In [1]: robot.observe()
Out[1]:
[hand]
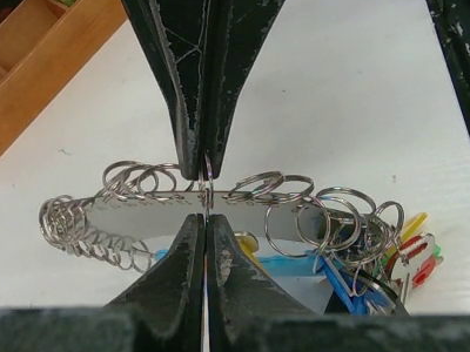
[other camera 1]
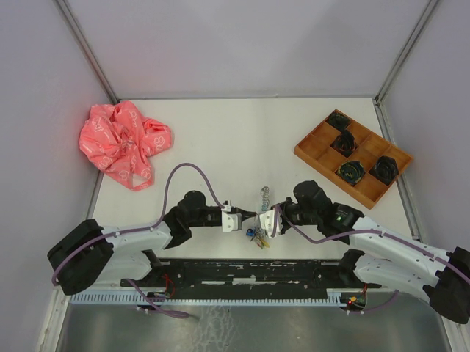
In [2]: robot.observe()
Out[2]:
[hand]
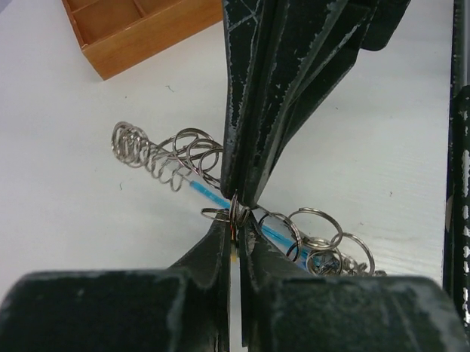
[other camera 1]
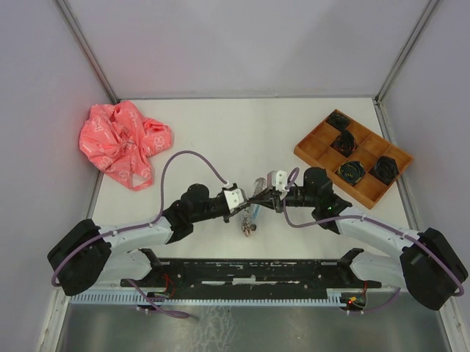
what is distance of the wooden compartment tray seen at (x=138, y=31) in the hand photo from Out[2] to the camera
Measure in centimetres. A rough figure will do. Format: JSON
{"result_cm": 36}
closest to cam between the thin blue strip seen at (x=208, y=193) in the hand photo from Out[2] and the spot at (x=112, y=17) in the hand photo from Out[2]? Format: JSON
{"result": "thin blue strip seen at (x=208, y=193) in the hand photo from Out[2]"}
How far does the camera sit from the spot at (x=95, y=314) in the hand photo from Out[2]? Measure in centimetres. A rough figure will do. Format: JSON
{"result_cm": 3}
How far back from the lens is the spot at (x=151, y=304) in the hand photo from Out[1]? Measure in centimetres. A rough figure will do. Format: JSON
{"result_cm": 8}
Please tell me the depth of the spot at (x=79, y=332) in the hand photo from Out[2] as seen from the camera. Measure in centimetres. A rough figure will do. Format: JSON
{"result_cm": 3}
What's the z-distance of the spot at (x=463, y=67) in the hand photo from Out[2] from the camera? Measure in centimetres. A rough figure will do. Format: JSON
{"result_cm": 30}
